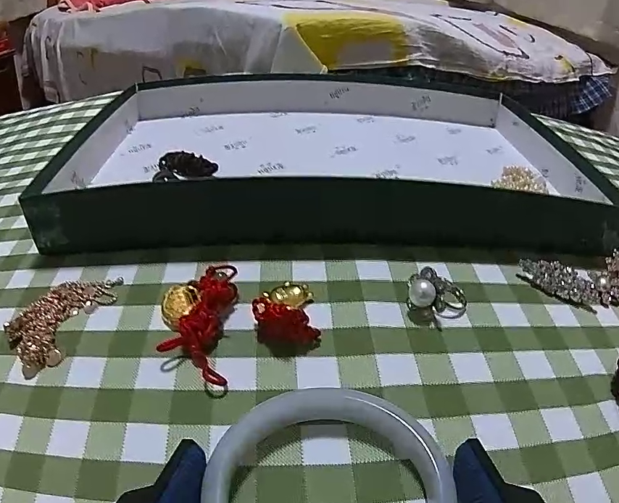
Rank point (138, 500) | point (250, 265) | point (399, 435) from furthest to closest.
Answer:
point (250, 265), point (399, 435), point (138, 500)

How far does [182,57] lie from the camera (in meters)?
0.72

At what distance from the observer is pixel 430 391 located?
145 millimetres

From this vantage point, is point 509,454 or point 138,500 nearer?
point 138,500

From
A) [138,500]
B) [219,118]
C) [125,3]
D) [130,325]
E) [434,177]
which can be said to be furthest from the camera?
[125,3]

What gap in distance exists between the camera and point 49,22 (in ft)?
4.93

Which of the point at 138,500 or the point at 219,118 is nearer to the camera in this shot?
the point at 138,500

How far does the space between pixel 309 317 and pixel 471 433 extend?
0.249 feet

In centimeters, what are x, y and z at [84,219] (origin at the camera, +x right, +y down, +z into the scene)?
(-10.7, -1.9, 19.4)

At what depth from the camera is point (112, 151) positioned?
1.017 ft

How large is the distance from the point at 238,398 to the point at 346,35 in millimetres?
576

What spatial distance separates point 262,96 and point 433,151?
152 millimetres

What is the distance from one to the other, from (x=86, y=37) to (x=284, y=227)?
4.205 feet

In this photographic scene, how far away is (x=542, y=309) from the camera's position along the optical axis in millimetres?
184

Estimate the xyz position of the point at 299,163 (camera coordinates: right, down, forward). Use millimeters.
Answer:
(-7, -58, 289)

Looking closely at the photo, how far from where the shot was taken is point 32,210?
7.40 inches

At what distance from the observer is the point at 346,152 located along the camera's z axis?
0.31 meters

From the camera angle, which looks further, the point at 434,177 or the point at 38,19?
the point at 38,19

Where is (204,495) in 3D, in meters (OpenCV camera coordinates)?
(-0.029, 0.063, 0.103)

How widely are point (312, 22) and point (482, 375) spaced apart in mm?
540

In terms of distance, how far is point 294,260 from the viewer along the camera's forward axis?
8.02 inches

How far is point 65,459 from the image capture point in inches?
4.60

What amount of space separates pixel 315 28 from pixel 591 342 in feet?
1.73
